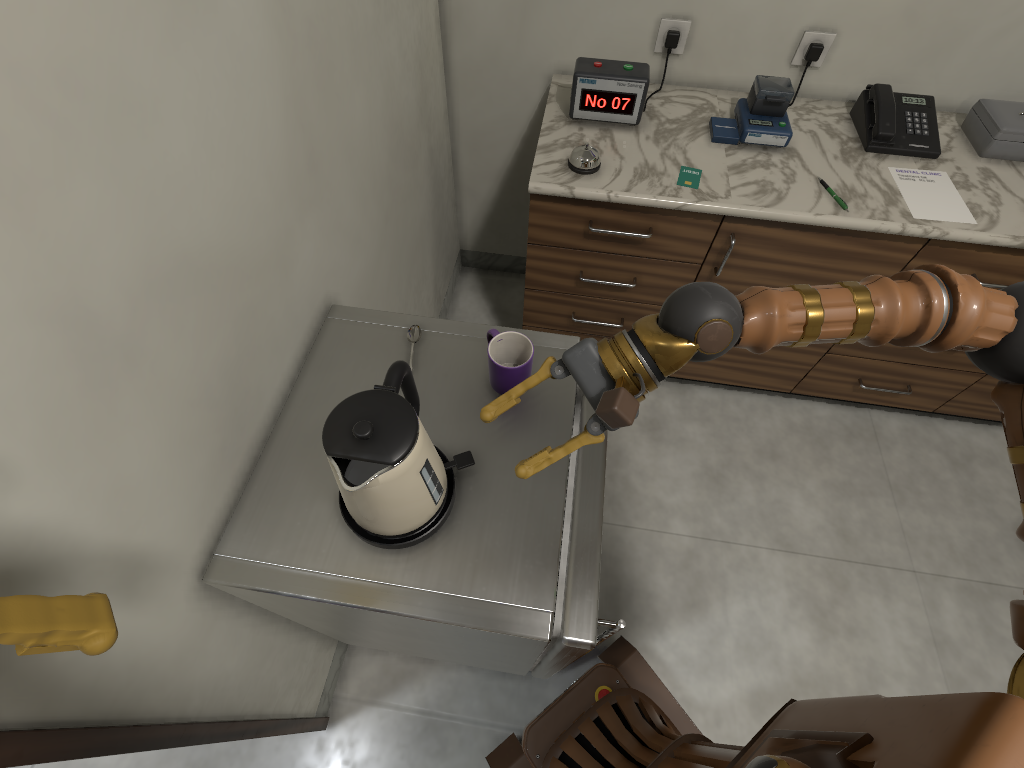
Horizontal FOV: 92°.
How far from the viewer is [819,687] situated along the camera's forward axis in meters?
1.395

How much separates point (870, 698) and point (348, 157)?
1150 mm

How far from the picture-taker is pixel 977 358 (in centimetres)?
45.9

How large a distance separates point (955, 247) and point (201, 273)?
162.8 centimetres

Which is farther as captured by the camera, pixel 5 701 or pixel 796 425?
pixel 796 425

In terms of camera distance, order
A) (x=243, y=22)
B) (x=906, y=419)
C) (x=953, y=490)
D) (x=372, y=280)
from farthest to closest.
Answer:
1. (x=906, y=419)
2. (x=953, y=490)
3. (x=372, y=280)
4. (x=243, y=22)

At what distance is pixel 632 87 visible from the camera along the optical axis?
4.244ft

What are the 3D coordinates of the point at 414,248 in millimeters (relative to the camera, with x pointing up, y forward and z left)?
(421, 1538, 303)

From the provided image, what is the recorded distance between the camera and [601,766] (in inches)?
40.02

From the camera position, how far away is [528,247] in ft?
4.721

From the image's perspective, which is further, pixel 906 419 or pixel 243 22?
pixel 906 419

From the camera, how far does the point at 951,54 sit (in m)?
1.353

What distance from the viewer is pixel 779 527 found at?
1.644m

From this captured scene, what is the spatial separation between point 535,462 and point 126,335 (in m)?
0.467

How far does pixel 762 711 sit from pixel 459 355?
1.304 m

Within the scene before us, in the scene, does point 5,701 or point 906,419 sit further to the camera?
point 906,419

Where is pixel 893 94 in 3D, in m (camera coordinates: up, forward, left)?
(0.779, 1.333, -1.026)

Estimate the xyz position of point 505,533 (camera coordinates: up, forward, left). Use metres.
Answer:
(-0.231, 0.766, 0.010)

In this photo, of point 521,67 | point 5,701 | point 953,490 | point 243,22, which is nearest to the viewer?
point 5,701

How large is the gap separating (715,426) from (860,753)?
1.525 m

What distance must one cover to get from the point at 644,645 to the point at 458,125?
1786 millimetres

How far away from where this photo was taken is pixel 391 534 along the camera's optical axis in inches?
28.61

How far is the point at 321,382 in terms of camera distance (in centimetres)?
91.2
